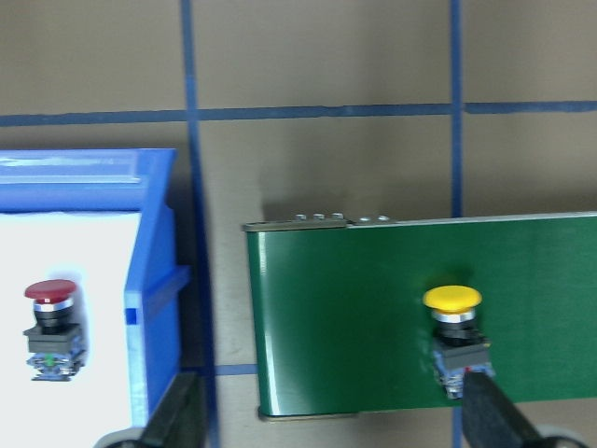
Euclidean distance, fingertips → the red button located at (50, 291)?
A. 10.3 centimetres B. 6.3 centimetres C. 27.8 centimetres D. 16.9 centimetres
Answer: C
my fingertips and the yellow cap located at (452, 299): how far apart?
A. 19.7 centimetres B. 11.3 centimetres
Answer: A
